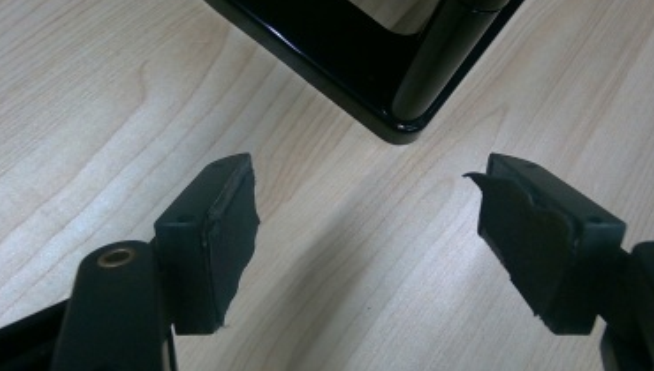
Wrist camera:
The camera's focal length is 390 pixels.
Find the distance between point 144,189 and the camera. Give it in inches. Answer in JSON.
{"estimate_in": 5.9}
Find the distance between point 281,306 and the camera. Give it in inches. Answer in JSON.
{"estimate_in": 5.7}
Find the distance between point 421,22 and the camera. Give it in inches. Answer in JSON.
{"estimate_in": 7.4}
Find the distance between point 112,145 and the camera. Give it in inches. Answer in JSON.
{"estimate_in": 6.1}
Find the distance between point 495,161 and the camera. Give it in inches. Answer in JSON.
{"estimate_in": 3.9}
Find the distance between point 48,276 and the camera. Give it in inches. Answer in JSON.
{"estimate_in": 5.5}
